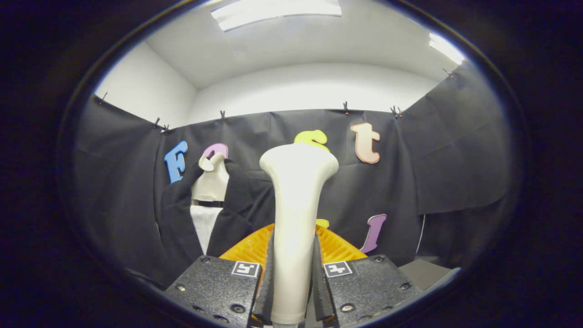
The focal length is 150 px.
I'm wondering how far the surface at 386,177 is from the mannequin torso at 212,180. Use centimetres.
Roughly 80 cm.
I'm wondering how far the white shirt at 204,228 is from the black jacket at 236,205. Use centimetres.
Roughly 11 cm.
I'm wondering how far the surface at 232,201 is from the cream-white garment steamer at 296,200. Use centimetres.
Roughly 20 cm.
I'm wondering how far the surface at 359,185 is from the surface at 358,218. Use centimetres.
Roughly 20 cm.
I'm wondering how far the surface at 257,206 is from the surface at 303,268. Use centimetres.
Roughly 21 cm.
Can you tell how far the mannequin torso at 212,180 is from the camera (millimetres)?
Roughly 300 mm.
